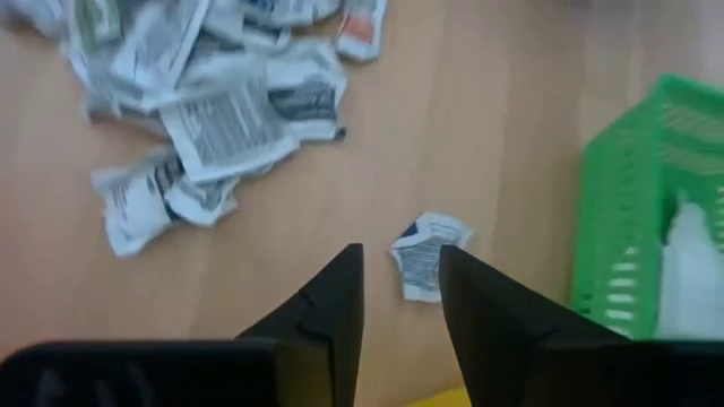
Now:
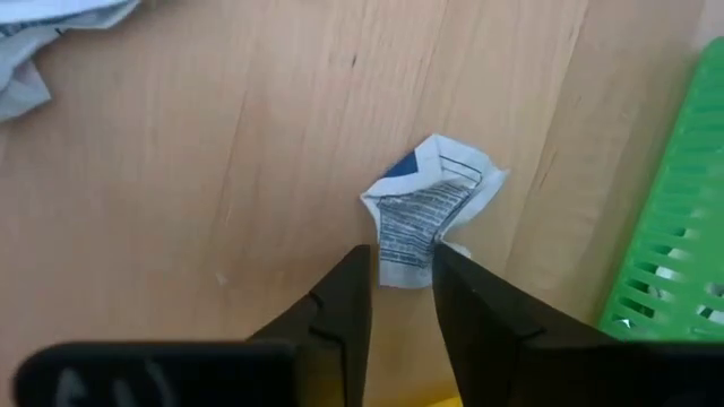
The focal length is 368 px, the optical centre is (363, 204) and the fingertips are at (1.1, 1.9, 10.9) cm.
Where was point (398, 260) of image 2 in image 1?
[415, 285]
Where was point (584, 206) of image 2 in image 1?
[534, 250]
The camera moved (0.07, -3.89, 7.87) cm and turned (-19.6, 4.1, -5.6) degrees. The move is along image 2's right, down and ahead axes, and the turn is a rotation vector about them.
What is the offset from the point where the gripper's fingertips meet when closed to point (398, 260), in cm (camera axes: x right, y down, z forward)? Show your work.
Match in image 1: (415, 285)
Lens distortion: small
Corrected for the turn = (415, 285) rotated by (19.6, -4.1, 5.6) degrees = (386, 161)
Shift in y = 161 - 260 = -99 px
Pixels from centre = 161 - 204 = -43 px
Depth = (focal length * move down - pixels from centre * move ahead) / shift = (368 * (-3.89) - (-43) * 7.87) / (-99) = (-1431.52 - (-338.41)) / (-99) = -1093.11 / (-99) = 11.0 cm
Right of the camera = (x - centre x) * depth / focal length = (398 - 363) * 11.0 / 368 = 1.0 cm
Down from the camera = (y - centre y) * depth / focal length = (260 - 204) * 11.0 / 368 = 1.7 cm
Offset = (right, down, depth) - fingertips = (1.0, 1.7, 11.0) - (1.1, 1.9, 10.9) = (-0.1, -0.2, 0.1) cm
Would the fingertips close on that exact spot? yes
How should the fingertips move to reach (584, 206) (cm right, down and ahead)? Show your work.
Match in image 1: (534, 250)
Lens distortion: small
Corrected for the turn = (534, 250) rotated by (19.6, -4.1, 5.6) degrees = (505, 138)
Shift in x = 505 - 584 = -79 px
Pixels from centre = 505 - 363 = 142 px
Depth = (focal length * move right - pixels from centre * move ahead) / shift = (368 * 0.07 - 142 * 7.87) / (-79) = (25.76 - 1117.54) / (-79) = -1091.78 / (-79) = 13.8 cm
Right of the camera = (x - centre x) * depth / focal length = (584 - 363) * 13.8 / 368 = 8.3 cm
Down from the camera = (y - centre y) * depth / focal length = (206 - 204) * 13.8 / 368 = 0.1 cm
Offset = (right, down, depth) - fingertips = (8.3, 0.1, 13.8) - (1.1, 1.9, 10.9) = (7.2, -1.8, 2.9) cm
Would the fingertips close on that exact spot? no
